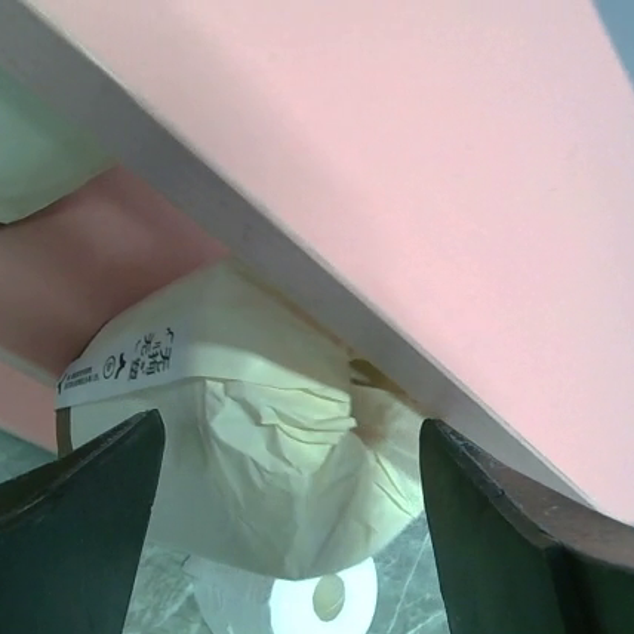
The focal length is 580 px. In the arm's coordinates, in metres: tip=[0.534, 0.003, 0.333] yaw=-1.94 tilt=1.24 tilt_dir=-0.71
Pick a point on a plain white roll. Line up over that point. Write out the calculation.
Plain white roll: at (305, 625)
Going straight down, the gripper lands at: (289, 428)
Error right in the image ≈ 0.214 m
Error up in the image ≈ -0.112 m
Image right, in the arm's axes = (cos(yaw), sin(yaw)) = (cos(-1.94), sin(-1.94)) = (-0.361, -0.933)
Image up, in the arm's axes = (-sin(yaw), cos(yaw)) = (0.933, -0.361)
Move = error right × image right + error up × image up = 0.214 × (-0.361, -0.933) + (-0.112) × (0.933, -0.361) = (-0.182, -0.159) m
Goal = tip + move = (0.534, 0.003) + (-0.182, -0.159) = (0.352, -0.156) m
Distance to move = √((-0.182)² + (-0.159)²) = 0.242 m
Lined up before moving (within 0.02 m)? 0.242 ≥ 0.02, so no
